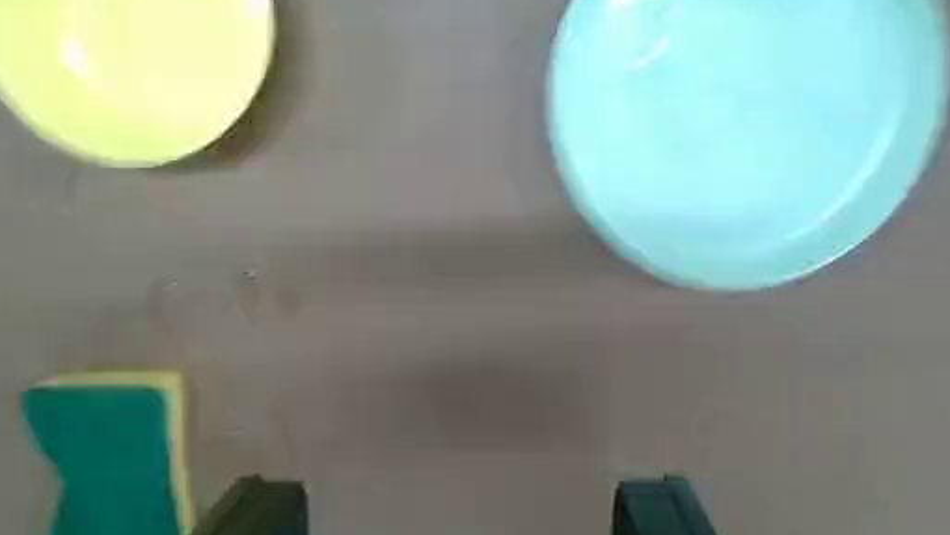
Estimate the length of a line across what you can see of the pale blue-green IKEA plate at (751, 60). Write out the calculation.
Actual span ≈ 18.8 cm
Opposite edges: (548, 81), (949, 81)
Span in the image = 949 − 548 = 401 px
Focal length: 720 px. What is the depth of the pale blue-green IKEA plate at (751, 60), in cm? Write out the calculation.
Distance from the camera = focal length × actual span / span in the image = 720 × 18.8 / 401 = 33.8 cm
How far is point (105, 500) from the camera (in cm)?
35.5
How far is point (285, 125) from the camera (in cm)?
34.4
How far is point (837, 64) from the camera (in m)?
0.344
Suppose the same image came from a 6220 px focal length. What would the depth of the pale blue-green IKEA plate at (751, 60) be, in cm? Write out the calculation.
Distance from the camera = focal length × actual span / span in the image = 6220 × 18.8 / 401 = 291.6 cm
